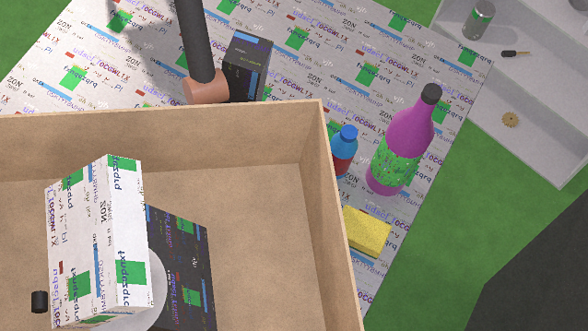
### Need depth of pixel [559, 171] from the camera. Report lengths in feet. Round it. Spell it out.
Nine feet

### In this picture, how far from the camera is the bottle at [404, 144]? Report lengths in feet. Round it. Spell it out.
Four feet

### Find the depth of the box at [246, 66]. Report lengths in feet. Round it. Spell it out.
Four feet

